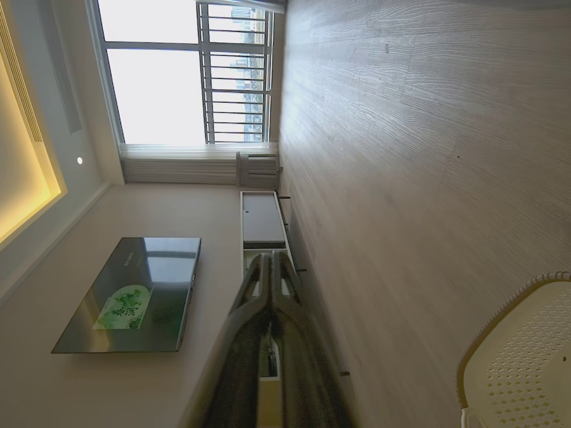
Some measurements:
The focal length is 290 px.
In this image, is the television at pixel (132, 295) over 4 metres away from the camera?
No
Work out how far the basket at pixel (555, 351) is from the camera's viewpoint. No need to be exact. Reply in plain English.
Somewhere near 0.4 metres.
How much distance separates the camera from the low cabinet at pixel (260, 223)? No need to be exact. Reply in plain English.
Somewhere near 2.3 metres.
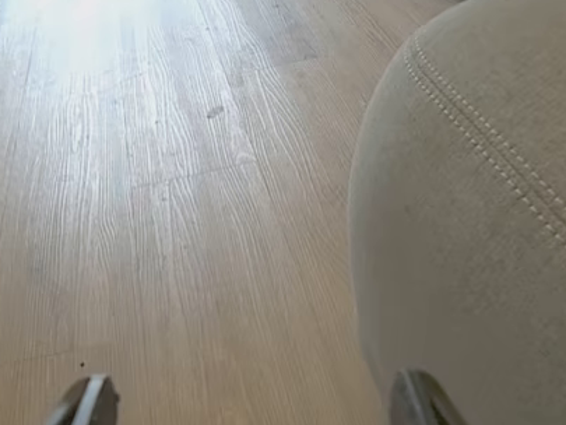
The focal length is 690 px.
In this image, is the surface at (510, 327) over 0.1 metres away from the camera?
Yes
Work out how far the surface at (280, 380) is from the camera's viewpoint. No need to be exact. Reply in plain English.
Somewhere near 0.6 metres.
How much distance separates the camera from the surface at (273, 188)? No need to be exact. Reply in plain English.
Somewhere near 0.9 metres.
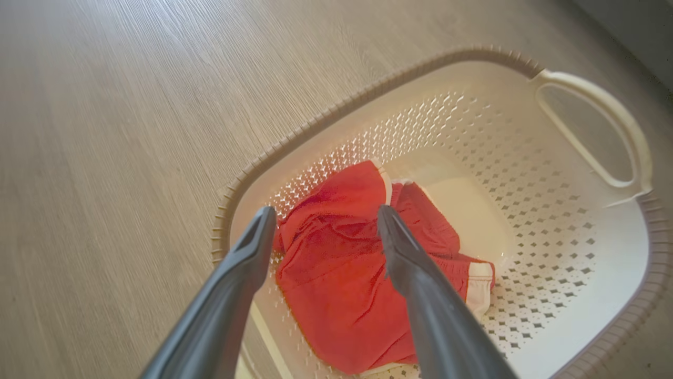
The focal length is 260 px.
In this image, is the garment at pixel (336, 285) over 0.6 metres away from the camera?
No
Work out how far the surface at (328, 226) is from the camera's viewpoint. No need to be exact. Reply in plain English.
Somewhere near 0.3 metres.
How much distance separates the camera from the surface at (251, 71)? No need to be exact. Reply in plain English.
Somewhere near 0.4 metres.
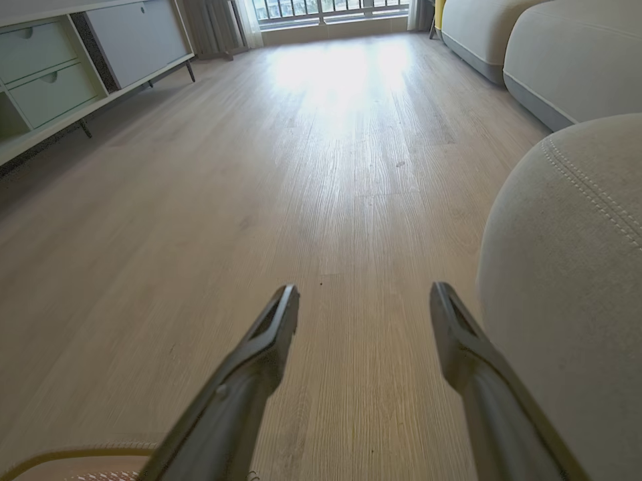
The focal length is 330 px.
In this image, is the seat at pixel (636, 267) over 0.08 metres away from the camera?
Yes
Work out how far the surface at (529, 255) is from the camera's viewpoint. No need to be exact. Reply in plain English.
Somewhere near 0.3 metres.
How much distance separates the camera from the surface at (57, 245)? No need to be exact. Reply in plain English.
Somewhere near 1.0 metres.
